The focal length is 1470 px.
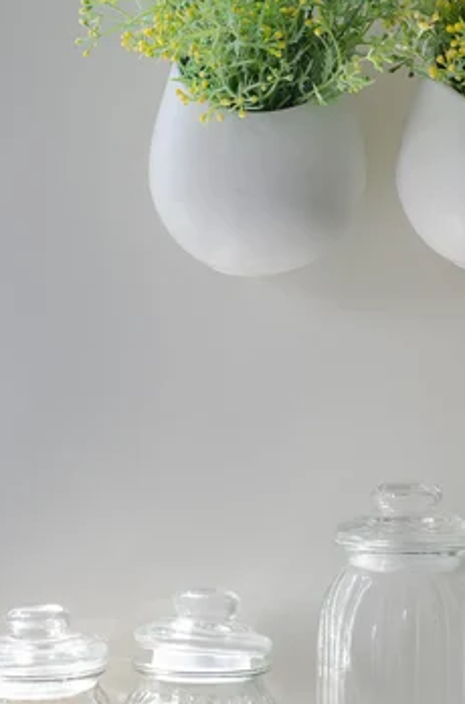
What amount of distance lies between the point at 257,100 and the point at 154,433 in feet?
1.16

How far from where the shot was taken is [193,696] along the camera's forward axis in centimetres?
129

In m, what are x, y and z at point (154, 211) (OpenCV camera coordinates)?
(-0.08, -0.14, 1.43)

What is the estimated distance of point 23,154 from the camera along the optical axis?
1.43 metres

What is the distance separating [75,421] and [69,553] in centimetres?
13

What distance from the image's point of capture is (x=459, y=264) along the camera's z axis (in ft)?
4.44

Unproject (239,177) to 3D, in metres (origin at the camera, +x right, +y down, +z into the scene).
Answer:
(0.01, -0.15, 1.27)

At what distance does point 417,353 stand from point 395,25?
1.04 ft

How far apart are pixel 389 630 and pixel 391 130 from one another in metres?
0.48

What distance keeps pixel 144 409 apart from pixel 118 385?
3 cm

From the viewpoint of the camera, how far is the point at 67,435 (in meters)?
1.43

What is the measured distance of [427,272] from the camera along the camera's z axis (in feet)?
4.71

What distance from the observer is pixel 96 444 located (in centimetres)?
143

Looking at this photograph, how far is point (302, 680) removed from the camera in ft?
4.65

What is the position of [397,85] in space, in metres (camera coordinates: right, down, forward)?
(0.16, -0.26, 1.43)

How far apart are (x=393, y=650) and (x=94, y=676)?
270 millimetres

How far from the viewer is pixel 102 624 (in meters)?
1.42

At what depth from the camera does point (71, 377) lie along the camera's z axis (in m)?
1.43
